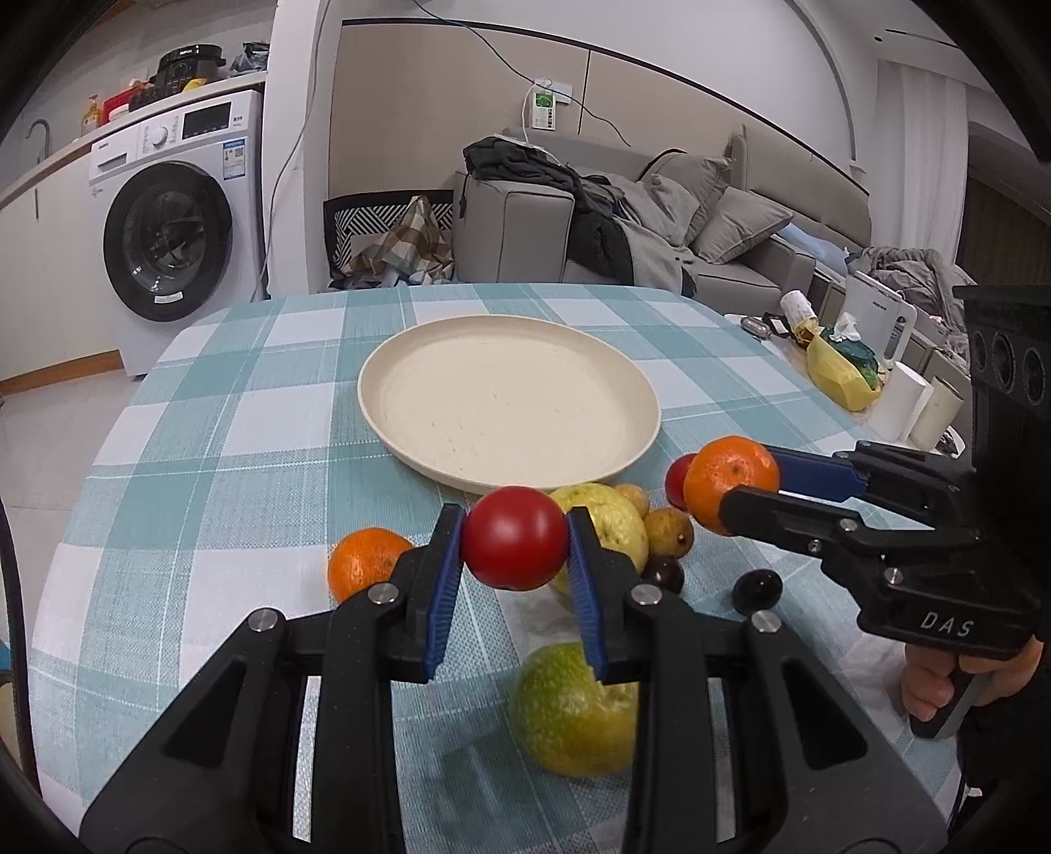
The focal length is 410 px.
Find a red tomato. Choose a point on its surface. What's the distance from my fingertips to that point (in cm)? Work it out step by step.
Where the fingertips would meet: pixel (513, 516), depth ≈ 13.1 cm
Red tomato: pixel (514, 547), depth ≈ 10.2 cm
Ahead = object depth − fingertip depth = 10.2 − 13.1 = -2.9 cm
Right of the fingertips ≈ 0.0 cm
Down from the fingertips ≈ 0.1 cm
Distance = √(ahead² + right² + down²) = √((-2.9)² + 0.0² + 0.1²) = 2.9 cm
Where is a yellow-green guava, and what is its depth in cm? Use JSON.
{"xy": [608, 519], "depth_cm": 14.9}
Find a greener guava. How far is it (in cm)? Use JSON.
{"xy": [575, 710], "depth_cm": 9.0}
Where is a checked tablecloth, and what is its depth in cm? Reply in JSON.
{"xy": [217, 421], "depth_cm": 23.0}
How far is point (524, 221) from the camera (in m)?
0.911
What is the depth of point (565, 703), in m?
0.092
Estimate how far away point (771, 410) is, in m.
0.324
